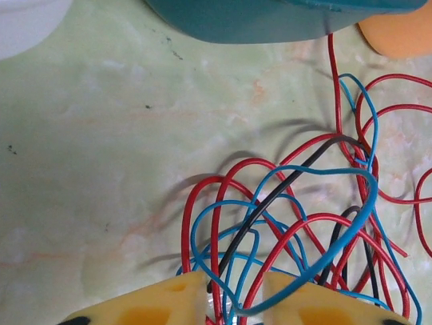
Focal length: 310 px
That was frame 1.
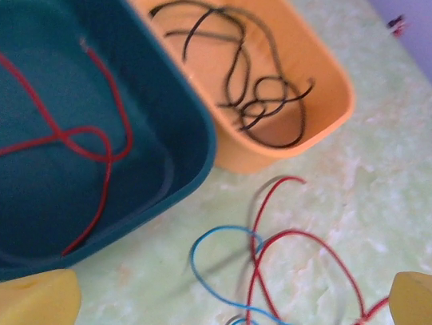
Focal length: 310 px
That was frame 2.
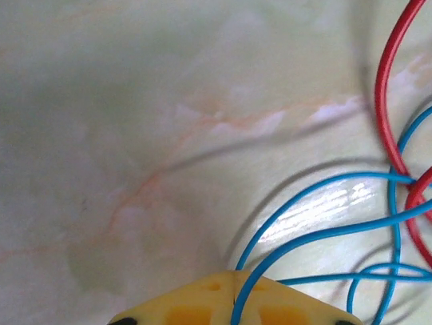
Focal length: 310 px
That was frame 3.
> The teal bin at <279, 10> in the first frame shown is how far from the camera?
About 0.114 meters.
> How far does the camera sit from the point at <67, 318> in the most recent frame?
About 0.093 meters.
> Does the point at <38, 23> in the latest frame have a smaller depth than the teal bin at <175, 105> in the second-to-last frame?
Yes.
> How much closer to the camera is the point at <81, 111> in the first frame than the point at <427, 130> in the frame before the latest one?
0.319 meters.
